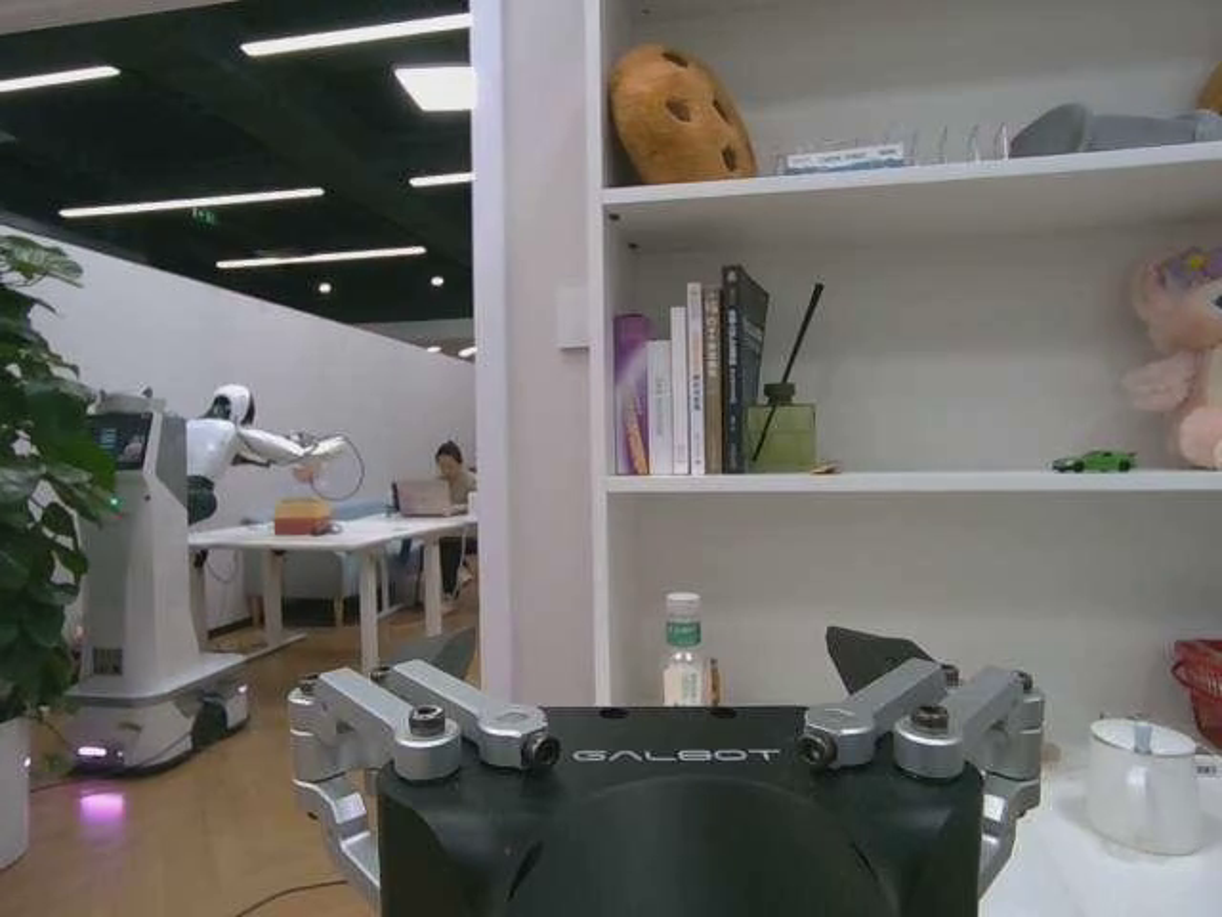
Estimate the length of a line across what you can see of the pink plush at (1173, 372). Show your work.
Actual size ≈ 23.8 cm
Edges: (1173, 258), (1173, 447)
Apparent size = 447 − 258 = 189 px
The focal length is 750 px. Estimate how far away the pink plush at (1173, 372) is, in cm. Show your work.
Distance = focal length × actual size ÷ apparent size = 750 × 23.8 ÷ 189 = 94.4 cm
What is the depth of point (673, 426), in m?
0.940
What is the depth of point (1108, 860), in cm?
68.0
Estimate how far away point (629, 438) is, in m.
0.956
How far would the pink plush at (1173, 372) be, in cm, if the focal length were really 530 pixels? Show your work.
Distance = focal length × actual size ÷ apparent size = 530 × 23.8 ÷ 189 = 66.7 cm
